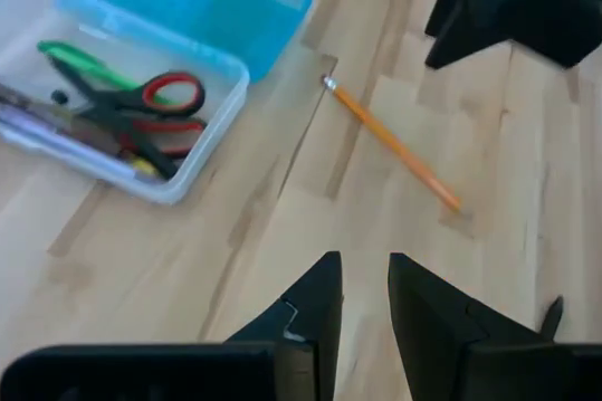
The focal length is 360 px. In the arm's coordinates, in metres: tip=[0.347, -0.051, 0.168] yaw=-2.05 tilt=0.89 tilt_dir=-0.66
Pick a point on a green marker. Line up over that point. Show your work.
Green marker: pixel (78, 60)
Spot straight below the gripper: (297, 348)
Gap right in the image ≈ -0.201 m
Gap up in the image ≈ 0.220 m
Image right, in the arm's axes = (cos(yaw), sin(yaw)) = (cos(-2.05), sin(-2.05)) = (-0.461, -0.887)
Image up, in the arm's axes = (-sin(yaw), cos(yaw)) = (0.887, -0.461)
Move = gap right × image right + gap up × image up = -0.201 × (-0.461, -0.887) + 0.220 × (0.887, -0.461) = (0.288, 0.077) m
Target = tip + move = (0.347, -0.051) + (0.288, 0.077) = (0.635, 0.026) m
Length of the move = √(0.288² + 0.077²) = 0.298 m
Lined up before moving (within 0.02 m)? 0.298 ≥ 0.02, so no
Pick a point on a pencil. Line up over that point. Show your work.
Pencil: pixel (391, 143)
Spot straight below the gripper: (297, 348)
Gap right in the image ≈ 0.079 m
Gap up in the image ≈ 0.183 m
Image right, in the arm's axes = (cos(yaw), sin(yaw)) = (cos(-2.05), sin(-2.05)) = (-0.461, -0.887)
Image up, in the arm's axes = (-sin(yaw), cos(yaw)) = (0.887, -0.461)
Move = gap right × image right + gap up × image up = 0.079 × (-0.461, -0.887) + 0.183 × (0.887, -0.461) = (0.126, -0.154) m
Target = tip + move = (0.347, -0.051) + (0.126, -0.154) = (0.473, -0.205) m
Length of the move = √(0.126² + (-0.154)²) = 0.199 m
Lined up before moving (within 0.02 m)? 0.199 ≥ 0.02, so no
